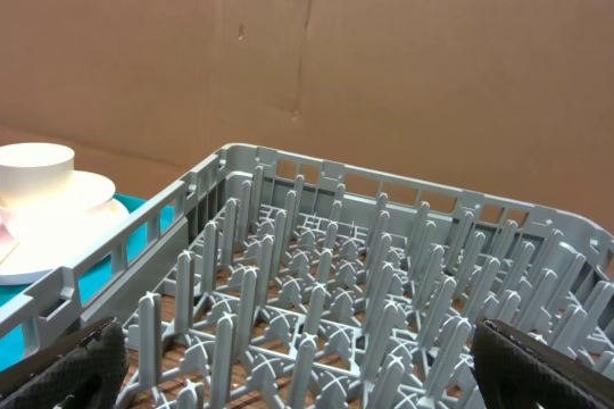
Relative to the cup at (31, 166), is steering to the left a move toward or away from it?
[a] toward [b] away from
a
Right or left: which direction should I push the white bowl at (60, 215) to close its gap with the photo's centre line?
[a] right [b] left
a
Which way should I slide the crop box to centre the white bowl at (60, 215), left or right?
[a] right [b] left
b
